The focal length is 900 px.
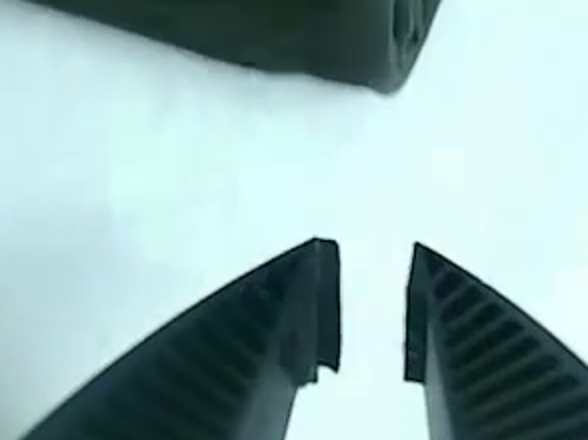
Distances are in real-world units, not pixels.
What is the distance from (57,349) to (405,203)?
3.29 inches

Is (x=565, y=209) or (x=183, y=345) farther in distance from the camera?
(x=565, y=209)

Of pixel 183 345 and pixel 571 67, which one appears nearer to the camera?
pixel 183 345

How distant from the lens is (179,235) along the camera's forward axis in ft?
0.66

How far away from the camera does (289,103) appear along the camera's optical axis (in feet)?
0.62

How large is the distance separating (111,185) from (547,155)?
9.4 centimetres

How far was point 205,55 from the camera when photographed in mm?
186

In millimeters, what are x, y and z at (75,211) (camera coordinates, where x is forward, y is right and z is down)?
(199, -46, -2)

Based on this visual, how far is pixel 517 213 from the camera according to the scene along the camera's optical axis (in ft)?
0.64

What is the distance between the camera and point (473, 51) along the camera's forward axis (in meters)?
0.18

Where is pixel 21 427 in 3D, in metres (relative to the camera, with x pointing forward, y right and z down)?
(0.216, -0.061, 0.046)

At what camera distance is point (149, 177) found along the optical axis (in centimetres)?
19.6

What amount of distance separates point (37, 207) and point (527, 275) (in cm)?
10.8

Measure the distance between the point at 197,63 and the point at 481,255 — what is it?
0.245 feet

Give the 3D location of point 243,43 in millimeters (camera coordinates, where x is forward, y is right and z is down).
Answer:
(184, -11, -36)

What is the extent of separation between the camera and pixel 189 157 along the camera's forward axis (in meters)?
0.19

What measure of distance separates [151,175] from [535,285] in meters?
0.09

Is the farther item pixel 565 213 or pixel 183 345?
pixel 565 213

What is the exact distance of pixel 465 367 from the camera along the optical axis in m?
0.10

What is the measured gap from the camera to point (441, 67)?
0.18 meters

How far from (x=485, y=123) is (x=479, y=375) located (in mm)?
97
